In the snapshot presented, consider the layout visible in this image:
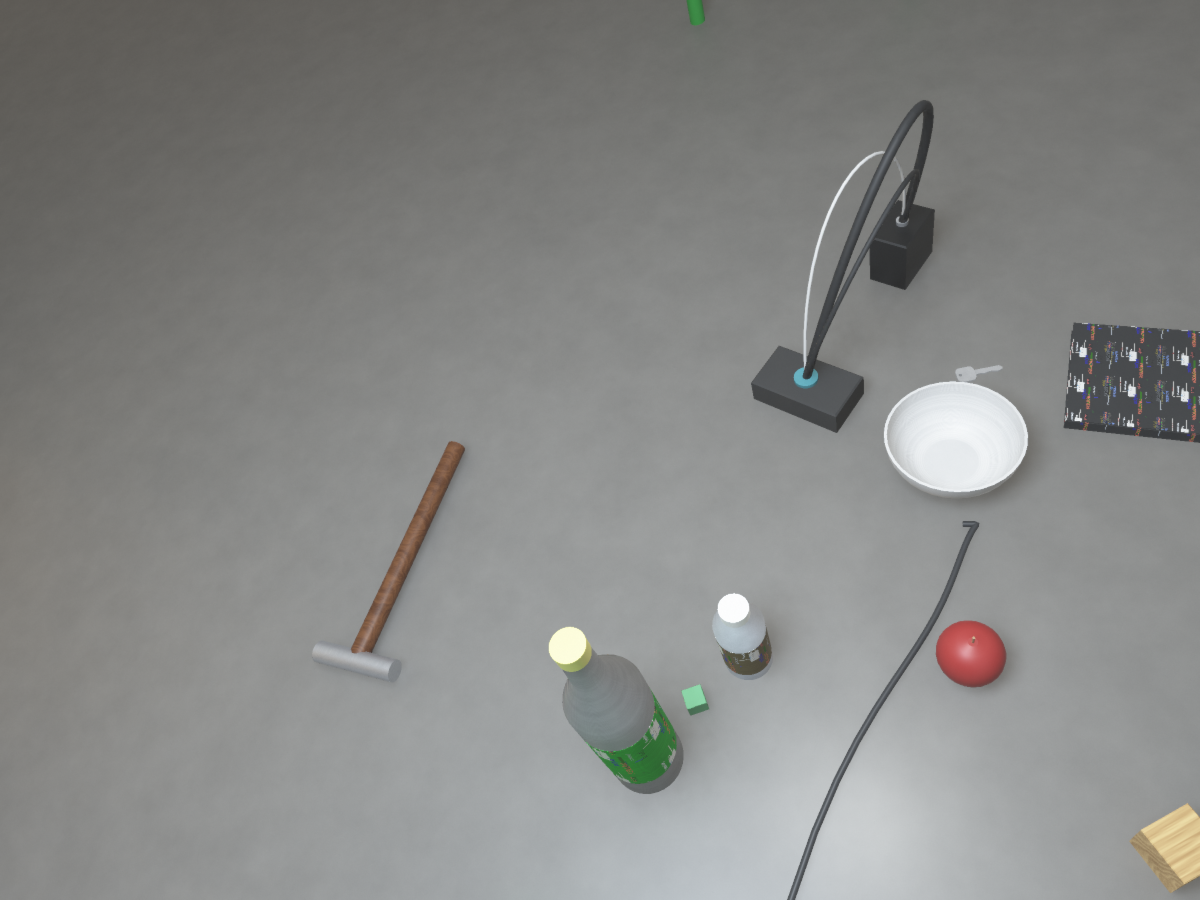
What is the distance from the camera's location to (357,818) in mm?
973

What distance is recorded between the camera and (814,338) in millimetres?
1054

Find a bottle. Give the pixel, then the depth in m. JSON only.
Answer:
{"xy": [617, 714], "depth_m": 0.752}

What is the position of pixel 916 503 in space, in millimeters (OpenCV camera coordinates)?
(359, 61, 1016)

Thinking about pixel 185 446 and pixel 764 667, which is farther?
pixel 185 446

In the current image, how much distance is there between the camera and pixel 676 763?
2.941 feet

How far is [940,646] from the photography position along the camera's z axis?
0.877 metres

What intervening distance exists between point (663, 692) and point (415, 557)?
1.213 feet

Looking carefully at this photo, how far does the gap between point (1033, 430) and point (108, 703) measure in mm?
1181

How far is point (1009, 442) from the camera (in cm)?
100.2

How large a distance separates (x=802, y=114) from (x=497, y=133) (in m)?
0.548

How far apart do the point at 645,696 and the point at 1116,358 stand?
69.6cm

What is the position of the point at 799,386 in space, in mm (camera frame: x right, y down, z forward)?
(245, -78, 1100)

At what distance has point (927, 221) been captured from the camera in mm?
1152

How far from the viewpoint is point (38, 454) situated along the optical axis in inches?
57.08

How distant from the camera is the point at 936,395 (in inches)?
41.02

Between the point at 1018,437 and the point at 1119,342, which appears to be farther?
the point at 1119,342

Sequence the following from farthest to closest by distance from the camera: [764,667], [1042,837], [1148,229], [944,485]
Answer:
[1148,229]
[944,485]
[764,667]
[1042,837]
